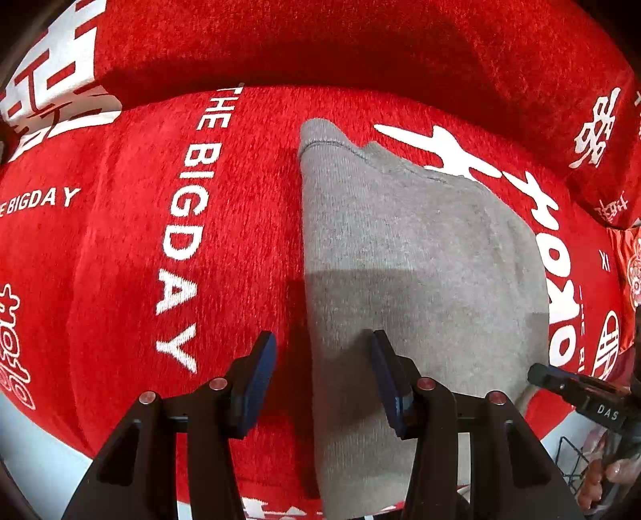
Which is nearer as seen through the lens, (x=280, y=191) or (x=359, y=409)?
(x=359, y=409)

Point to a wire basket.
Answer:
(573,460)

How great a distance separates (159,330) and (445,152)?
0.32 metres

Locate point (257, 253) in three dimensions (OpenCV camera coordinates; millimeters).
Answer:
(-45, -9, 169)

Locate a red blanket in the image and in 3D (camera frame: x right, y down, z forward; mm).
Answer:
(120, 240), at (-170, -22, 156)

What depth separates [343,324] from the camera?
12.1 cm

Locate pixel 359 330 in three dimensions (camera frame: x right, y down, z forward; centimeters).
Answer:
(2.0, 3.2, 12.0)

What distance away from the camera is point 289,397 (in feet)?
0.47

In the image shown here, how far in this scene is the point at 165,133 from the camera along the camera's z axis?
0.18 metres

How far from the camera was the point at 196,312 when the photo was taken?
15.2 cm

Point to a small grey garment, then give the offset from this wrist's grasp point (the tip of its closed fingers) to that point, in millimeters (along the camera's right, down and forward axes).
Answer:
(421, 248), offset (63, -46, 15)

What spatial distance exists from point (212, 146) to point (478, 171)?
0.949 ft

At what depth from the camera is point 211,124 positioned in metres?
0.19

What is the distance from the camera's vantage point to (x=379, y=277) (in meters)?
0.13

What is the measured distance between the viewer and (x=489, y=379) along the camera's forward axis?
129 millimetres

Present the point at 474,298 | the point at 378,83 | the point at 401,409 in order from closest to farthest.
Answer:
the point at 401,409 < the point at 474,298 < the point at 378,83

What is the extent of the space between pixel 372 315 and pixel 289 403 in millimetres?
82

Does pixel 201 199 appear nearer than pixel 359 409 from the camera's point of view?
No

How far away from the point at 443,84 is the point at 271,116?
20.6 centimetres

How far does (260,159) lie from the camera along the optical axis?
0.19 meters
